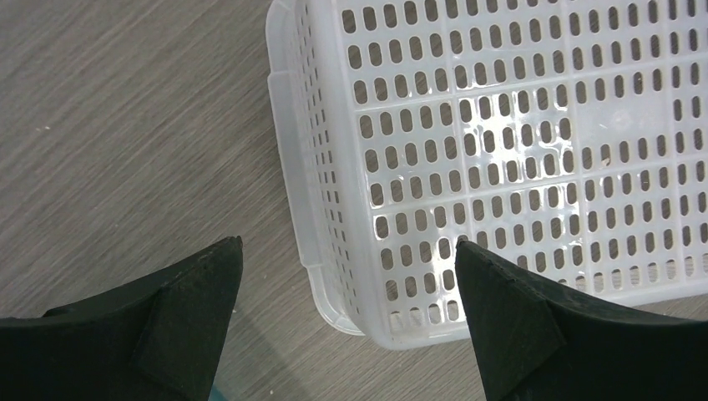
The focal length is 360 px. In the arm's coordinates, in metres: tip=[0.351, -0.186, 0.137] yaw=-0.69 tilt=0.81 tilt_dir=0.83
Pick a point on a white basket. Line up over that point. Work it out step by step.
White basket: at (477, 129)
Going straight down, the gripper lands at: (346, 236)
Error right in the image ≈ 0.062 m
Error up in the image ≈ 0.050 m
Image right, in the arm's axes = (cos(yaw), sin(yaw)) = (cos(-0.69), sin(-0.69)) = (0.771, -0.637)
Image up, in the arm's axes = (-sin(yaw), cos(yaw)) = (0.637, 0.771)
Move = error right × image right + error up × image up = 0.062 × (0.771, -0.637) + 0.050 × (0.637, 0.771) = (0.080, -0.001) m
Goal = tip + move = (0.351, -0.186) + (0.080, -0.001) = (0.431, -0.187) m
Distance to move = √(0.080² + (-0.001)²) = 0.080 m
Already lined up (within 0.02 m)? 0.080 ≥ 0.02, so no
